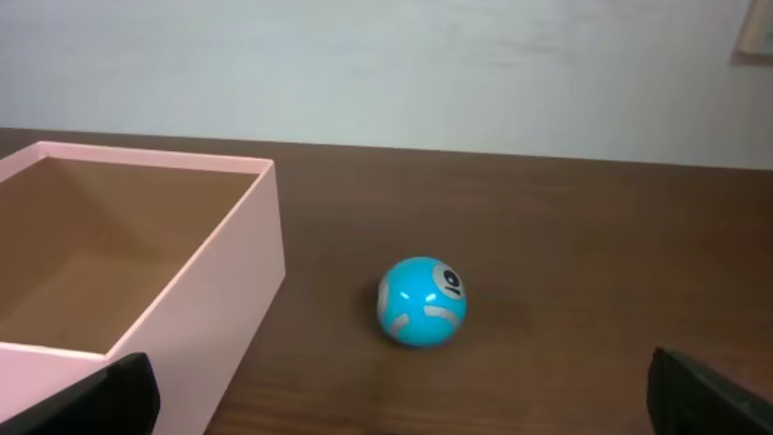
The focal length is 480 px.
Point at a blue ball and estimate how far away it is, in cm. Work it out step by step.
Location: (420, 306)
Edges: (422, 257), (422, 346)
Span in pixels = 346 - 257 = 89 px
Real span ≈ 5.6 cm
Depth = focal length * real span / span in pixels = 480 * 5.6 / 89 = 30.2 cm
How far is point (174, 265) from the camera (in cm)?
39.8
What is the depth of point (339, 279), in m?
0.389
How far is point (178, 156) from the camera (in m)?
0.349
